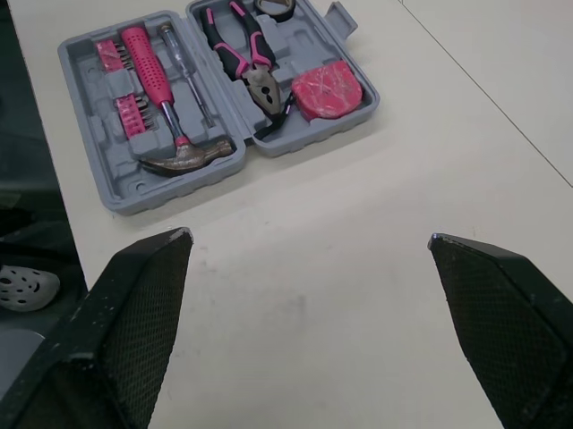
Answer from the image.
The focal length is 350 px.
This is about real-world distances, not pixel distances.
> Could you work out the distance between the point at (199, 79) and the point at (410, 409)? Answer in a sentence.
The distance separating the point at (199, 79) and the point at (410, 409) is roughly 317 millimetres.
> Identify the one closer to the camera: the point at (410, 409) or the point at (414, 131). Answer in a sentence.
Of the point at (410, 409) and the point at (414, 131), the one in front from the camera's view is the point at (410, 409).
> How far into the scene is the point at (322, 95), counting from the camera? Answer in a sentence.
The distance from the camera to the point at (322, 95) is 308 millimetres.
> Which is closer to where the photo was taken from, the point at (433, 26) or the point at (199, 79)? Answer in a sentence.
Of the point at (433, 26) and the point at (199, 79), the lower depth value goes to the point at (199, 79).
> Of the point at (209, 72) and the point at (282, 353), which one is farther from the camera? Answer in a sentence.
Comparing the point at (209, 72) and the point at (282, 353), the more distant object is the point at (209, 72).
